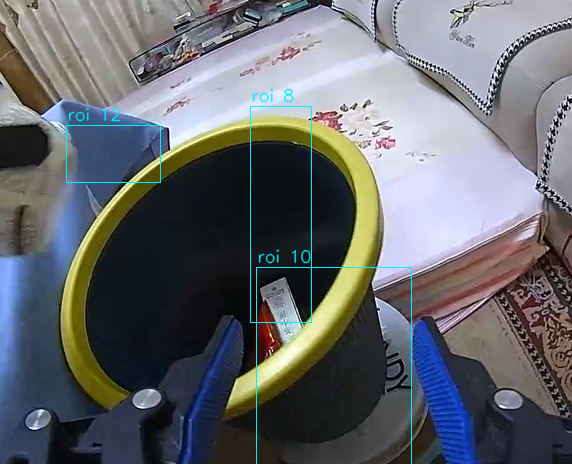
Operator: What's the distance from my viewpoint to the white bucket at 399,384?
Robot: 36.5 centimeters.
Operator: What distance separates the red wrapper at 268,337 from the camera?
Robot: 36.1 centimeters.
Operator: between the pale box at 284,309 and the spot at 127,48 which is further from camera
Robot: The spot at 127,48.
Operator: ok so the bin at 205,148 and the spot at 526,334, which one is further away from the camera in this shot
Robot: The spot at 526,334.
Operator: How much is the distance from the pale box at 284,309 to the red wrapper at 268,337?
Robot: 3.5 centimeters.
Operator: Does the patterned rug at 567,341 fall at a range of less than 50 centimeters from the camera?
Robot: No.
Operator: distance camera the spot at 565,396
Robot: 56.9 centimeters.
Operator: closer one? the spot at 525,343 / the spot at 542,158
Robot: The spot at 542,158.
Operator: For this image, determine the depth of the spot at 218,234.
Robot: 35.3 centimeters.
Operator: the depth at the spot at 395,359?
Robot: 38.0 centimeters.
